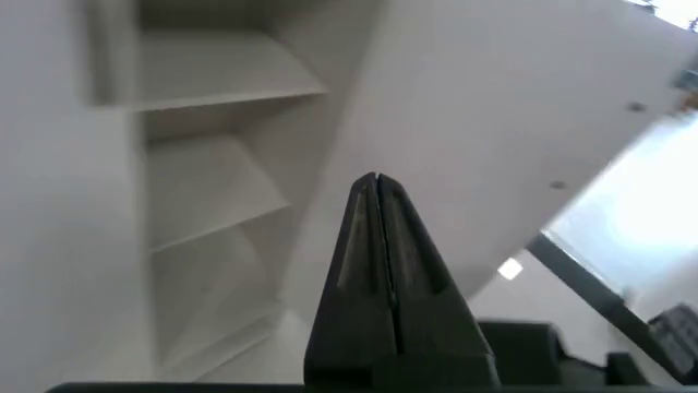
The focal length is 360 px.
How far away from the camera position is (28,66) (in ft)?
0.690

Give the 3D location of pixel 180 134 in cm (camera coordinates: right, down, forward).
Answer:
(-27.4, -10.8, 57.8)

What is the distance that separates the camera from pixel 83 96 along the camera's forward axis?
0.796ft

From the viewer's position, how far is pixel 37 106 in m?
0.224

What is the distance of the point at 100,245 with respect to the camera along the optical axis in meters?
0.318

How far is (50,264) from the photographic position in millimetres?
288

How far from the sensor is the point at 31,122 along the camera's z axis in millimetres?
226

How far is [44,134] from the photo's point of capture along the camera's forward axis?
0.235 metres

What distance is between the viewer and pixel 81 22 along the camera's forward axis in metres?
0.219

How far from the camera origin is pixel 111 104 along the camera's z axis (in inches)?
10.29
